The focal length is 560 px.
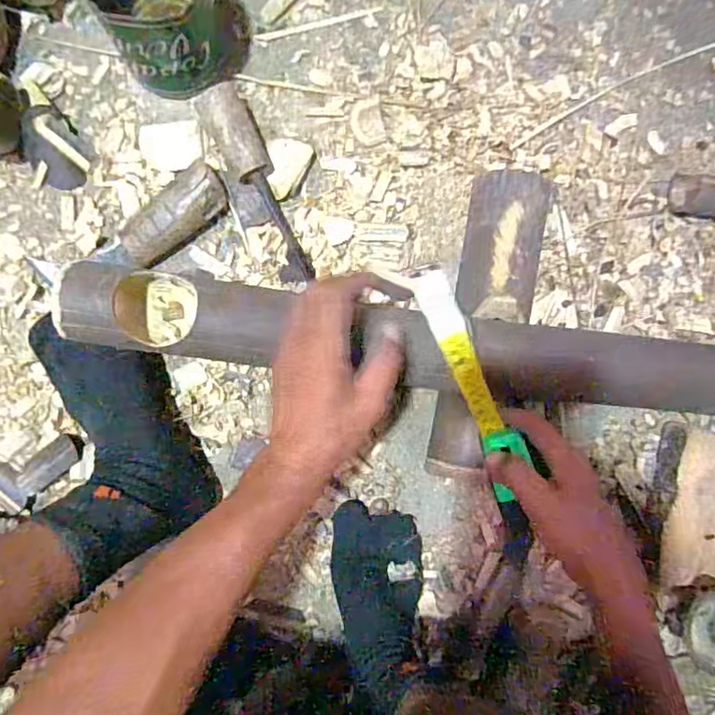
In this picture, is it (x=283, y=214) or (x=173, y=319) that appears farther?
(x=283, y=214)

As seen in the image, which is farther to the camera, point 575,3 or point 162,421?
point 575,3

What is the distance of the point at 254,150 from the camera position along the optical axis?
0.549 m

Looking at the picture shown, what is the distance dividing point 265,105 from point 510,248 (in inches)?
11.06

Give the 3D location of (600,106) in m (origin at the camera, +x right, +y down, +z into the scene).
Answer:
(0.258, -0.265, 0.612)

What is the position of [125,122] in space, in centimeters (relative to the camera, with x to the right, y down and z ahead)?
(-22.6, -22.7, 57.1)

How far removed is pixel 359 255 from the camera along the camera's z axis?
584mm

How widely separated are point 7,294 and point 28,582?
0.294 metres

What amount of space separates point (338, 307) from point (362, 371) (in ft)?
0.160

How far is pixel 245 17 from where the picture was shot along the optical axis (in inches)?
22.54

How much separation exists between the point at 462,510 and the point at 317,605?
18.6 cm

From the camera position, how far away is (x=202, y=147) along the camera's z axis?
1.880 feet

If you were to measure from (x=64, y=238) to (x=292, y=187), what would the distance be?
22.9 centimetres

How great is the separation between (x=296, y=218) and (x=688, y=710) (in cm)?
72.7

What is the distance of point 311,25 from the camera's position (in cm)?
58.1

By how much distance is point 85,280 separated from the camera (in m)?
0.459

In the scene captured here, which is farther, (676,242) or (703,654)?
(676,242)

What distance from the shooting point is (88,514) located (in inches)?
17.25

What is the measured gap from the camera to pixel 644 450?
1.976 feet

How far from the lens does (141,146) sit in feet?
1.876

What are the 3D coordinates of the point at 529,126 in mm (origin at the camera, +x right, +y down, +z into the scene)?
(179, -238, 599)
